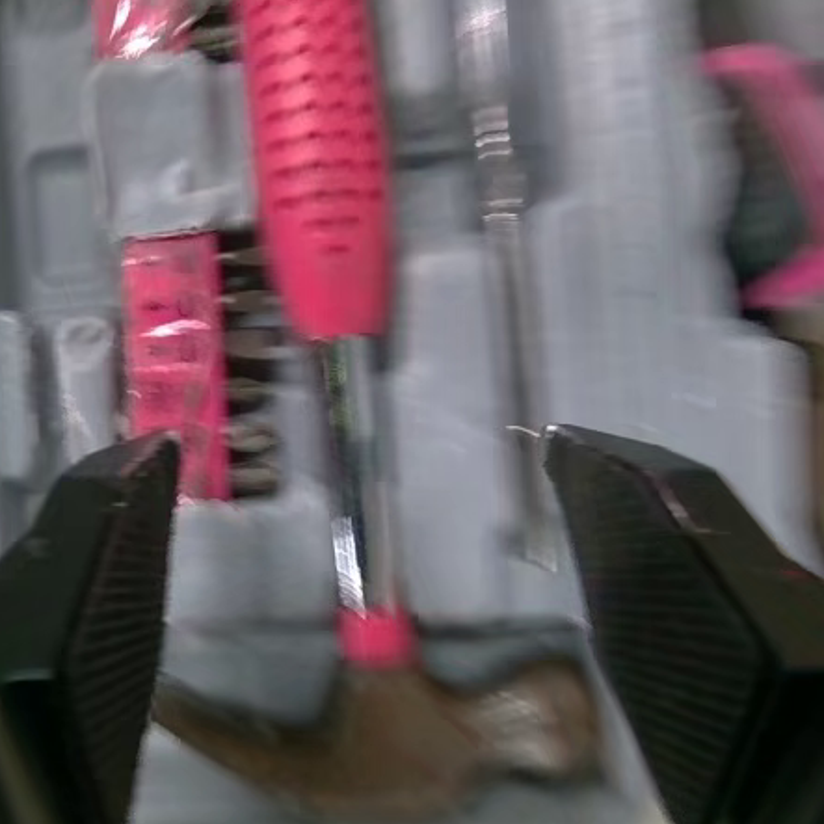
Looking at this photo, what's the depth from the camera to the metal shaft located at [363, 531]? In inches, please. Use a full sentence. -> Measured from the camera, the metal shaft located at [363, 531] is 5.0in away.
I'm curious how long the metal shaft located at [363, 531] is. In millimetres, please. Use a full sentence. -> The longest visible dimension of the metal shaft located at [363, 531] is 46mm.
